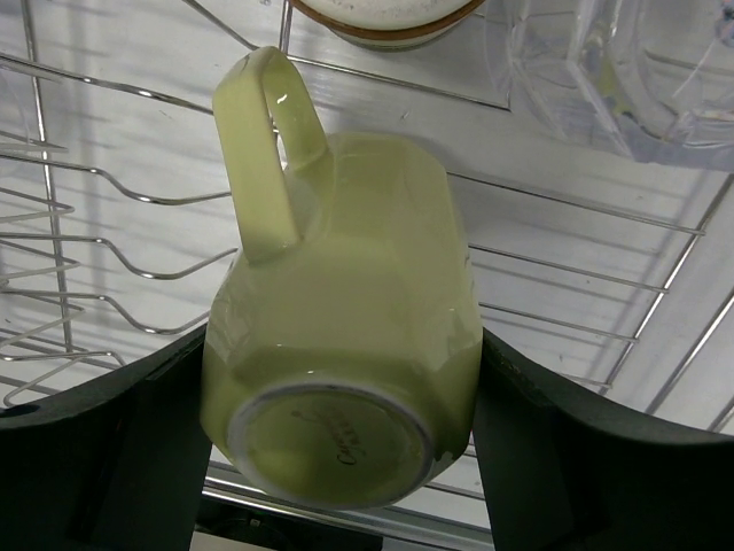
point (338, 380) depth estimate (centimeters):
8.8
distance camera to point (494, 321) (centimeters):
25.5
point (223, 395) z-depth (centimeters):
9.6
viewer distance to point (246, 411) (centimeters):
9.4
